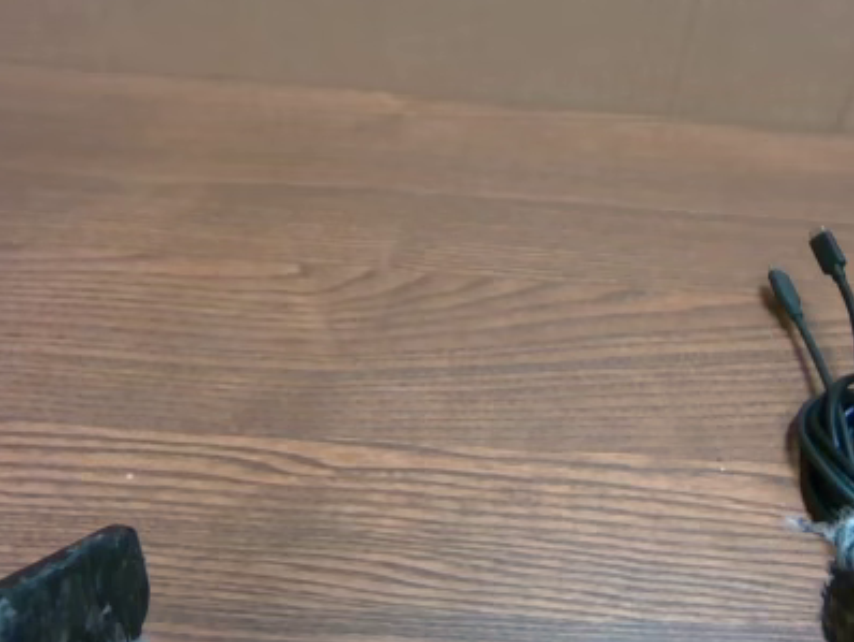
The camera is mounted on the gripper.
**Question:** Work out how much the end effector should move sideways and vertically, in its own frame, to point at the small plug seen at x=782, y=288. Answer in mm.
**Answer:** Right: 155 mm; down: 77 mm.

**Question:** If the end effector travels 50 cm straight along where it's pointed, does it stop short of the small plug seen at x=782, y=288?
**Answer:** No.

